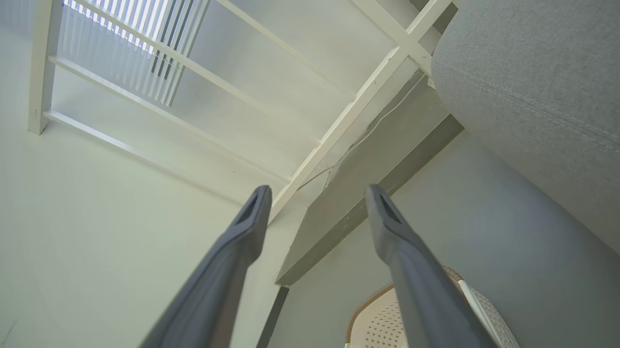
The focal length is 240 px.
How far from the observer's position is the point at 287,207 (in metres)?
1.066

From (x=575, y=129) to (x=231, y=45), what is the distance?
0.889 m

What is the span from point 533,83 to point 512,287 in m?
0.372

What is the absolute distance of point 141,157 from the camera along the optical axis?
83.0 centimetres

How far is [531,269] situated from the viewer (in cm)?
39.1

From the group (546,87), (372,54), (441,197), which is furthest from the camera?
(372,54)

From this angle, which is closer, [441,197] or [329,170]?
[441,197]

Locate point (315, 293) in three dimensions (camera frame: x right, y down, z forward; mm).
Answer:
(19, 438, 869)

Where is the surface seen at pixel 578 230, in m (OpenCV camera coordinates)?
(0.425, 0.090, 0.359)

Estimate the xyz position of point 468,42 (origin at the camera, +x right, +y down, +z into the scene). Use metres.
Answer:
(0.199, -0.167, 0.293)

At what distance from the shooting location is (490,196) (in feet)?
1.657

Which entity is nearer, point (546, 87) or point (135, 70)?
point (546, 87)

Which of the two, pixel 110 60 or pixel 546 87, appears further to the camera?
pixel 110 60

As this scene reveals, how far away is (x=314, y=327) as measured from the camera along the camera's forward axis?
0.787 m

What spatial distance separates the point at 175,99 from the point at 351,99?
0.642 meters

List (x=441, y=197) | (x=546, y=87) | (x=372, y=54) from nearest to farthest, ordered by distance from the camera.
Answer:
(x=546, y=87)
(x=441, y=197)
(x=372, y=54)

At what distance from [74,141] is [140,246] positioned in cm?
41.5

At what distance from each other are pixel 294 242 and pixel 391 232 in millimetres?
1010

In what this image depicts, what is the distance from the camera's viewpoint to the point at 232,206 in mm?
969

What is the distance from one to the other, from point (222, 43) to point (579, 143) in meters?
0.906

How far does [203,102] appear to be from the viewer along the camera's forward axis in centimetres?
89.6

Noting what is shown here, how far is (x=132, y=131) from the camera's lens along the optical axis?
84.9 centimetres

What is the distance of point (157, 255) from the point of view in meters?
0.847
